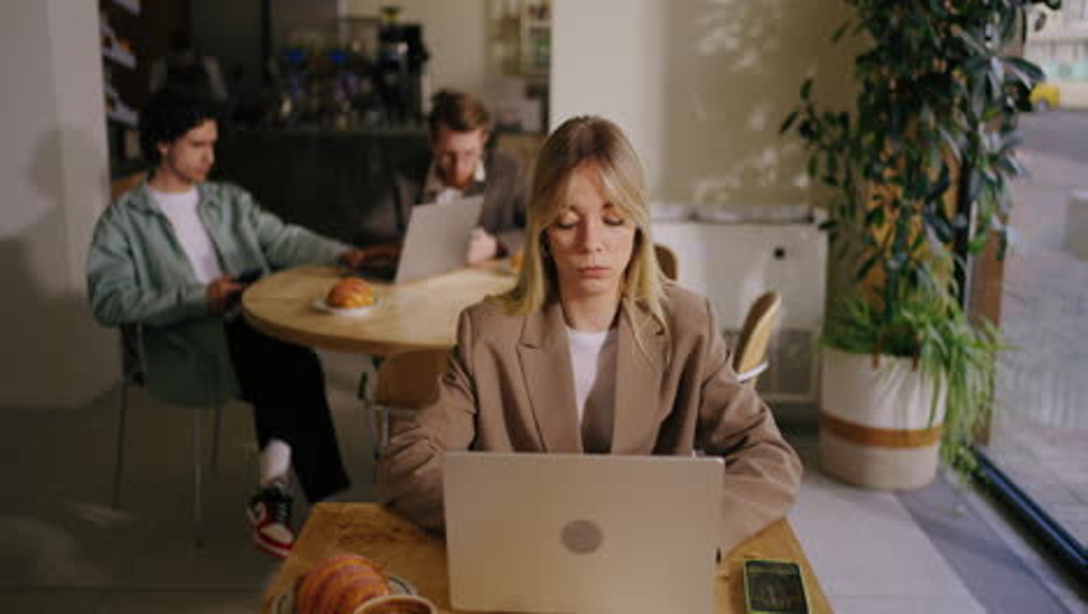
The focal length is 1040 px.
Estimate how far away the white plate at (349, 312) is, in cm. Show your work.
Edges: (311, 305), (376, 308)
Actual size ≈ 16.0 cm
Apparent size = sqrt((376 - 311)^2 + (308 - 305)^2) = 65 px
Distance from the camera = focal length * actual size / apparent size = 1040 * 16.0 / 65 = 256.0 cm
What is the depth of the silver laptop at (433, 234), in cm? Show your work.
Edges: (394, 281), (482, 196)
Actual size ≈ 33.8 cm
Apparent size = sqrt((482 - 394)^2 + (281 - 196)^2) = 122 px
Distance from the camera = focal length * actual size / apparent size = 1040 * 33.8 / 122 = 288.1 cm
